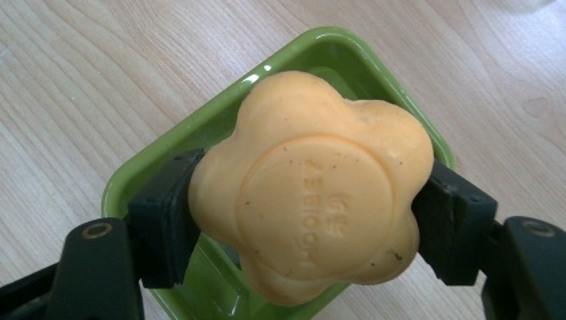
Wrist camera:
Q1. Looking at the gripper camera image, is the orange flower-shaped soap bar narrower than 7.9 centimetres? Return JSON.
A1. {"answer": true}

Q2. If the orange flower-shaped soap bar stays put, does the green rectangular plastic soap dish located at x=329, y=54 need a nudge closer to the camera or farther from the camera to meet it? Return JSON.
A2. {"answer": "closer"}

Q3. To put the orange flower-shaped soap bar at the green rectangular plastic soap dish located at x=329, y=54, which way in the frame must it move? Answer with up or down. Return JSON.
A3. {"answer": "up"}

